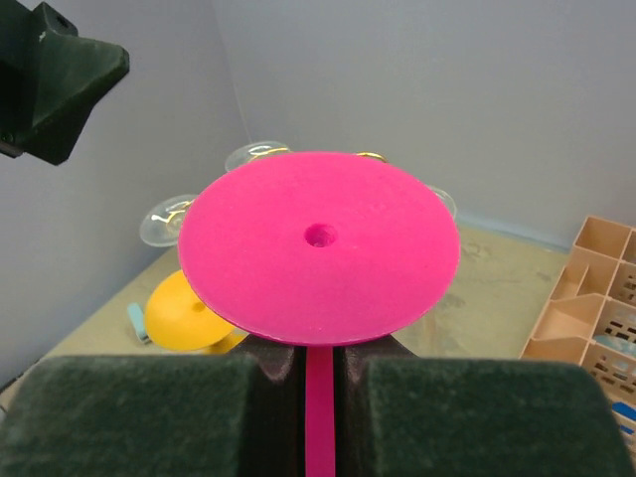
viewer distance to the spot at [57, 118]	17.7 cm
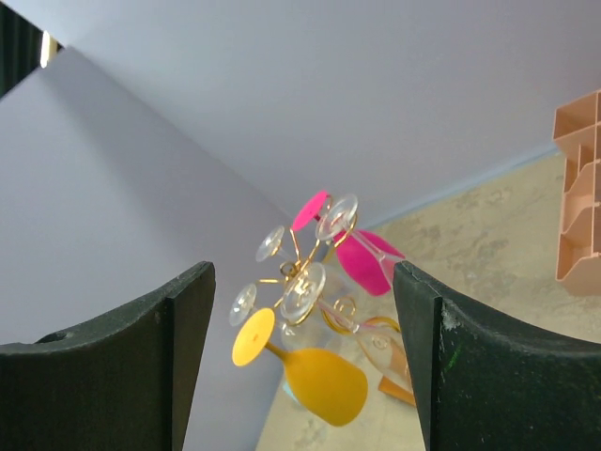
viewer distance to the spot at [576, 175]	59.1 cm
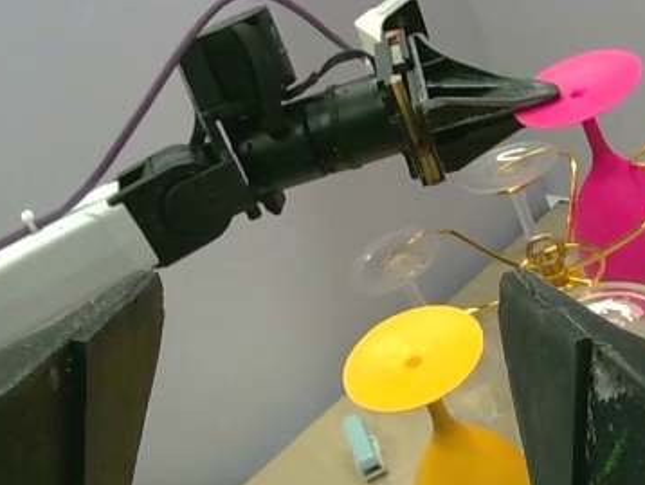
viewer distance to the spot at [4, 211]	78.0 cm
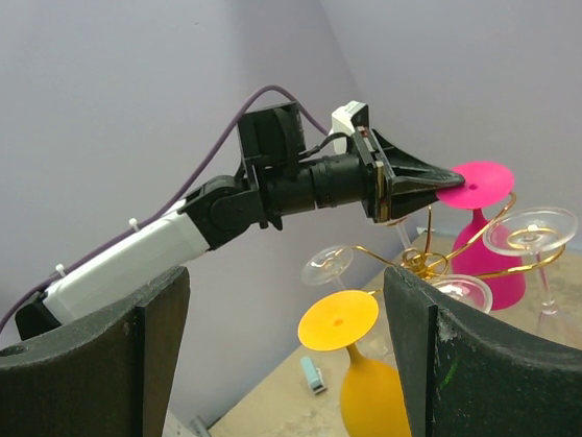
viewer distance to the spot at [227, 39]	85.7 cm
